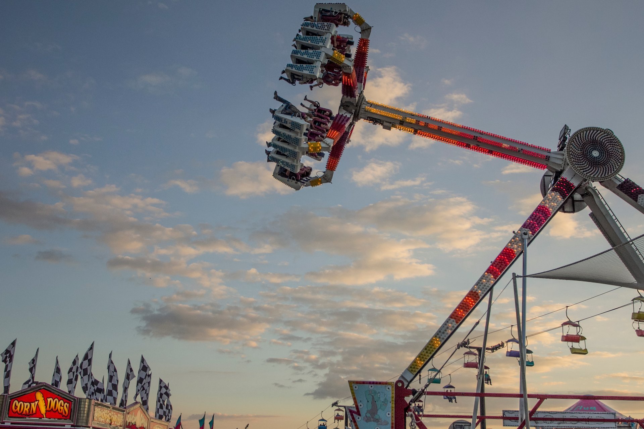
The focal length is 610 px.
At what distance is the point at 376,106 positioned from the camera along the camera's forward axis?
31797mm

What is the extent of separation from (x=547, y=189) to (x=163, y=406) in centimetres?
3862

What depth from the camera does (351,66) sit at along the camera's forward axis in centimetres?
3048

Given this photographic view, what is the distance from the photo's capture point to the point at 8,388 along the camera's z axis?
3675 cm

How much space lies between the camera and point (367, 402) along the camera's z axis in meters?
24.9

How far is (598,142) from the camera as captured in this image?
28609 mm

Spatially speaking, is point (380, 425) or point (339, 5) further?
point (339, 5)

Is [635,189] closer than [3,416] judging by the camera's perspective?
Yes

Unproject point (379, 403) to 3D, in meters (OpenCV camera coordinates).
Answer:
(2.36, 7.71, 24.88)

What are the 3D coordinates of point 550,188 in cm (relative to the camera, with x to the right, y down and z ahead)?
(1091, -124, 2911)

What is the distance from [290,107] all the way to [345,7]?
5.78 m

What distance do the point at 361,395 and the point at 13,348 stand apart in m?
25.3

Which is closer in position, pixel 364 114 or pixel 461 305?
pixel 461 305

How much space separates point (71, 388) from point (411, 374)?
88.1ft

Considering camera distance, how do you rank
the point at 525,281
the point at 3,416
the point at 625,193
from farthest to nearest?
1. the point at 3,416
2. the point at 625,193
3. the point at 525,281

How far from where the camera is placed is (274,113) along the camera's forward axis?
3014 cm

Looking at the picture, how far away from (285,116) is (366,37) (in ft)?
20.5

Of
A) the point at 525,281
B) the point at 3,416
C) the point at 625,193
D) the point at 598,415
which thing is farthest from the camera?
the point at 598,415

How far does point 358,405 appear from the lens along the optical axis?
24875 mm

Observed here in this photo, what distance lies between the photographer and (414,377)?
25812 millimetres

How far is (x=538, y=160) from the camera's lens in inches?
1178

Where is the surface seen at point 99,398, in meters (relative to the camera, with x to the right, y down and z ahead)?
(-16.35, 13.52, 44.81)

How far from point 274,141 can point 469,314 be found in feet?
41.2
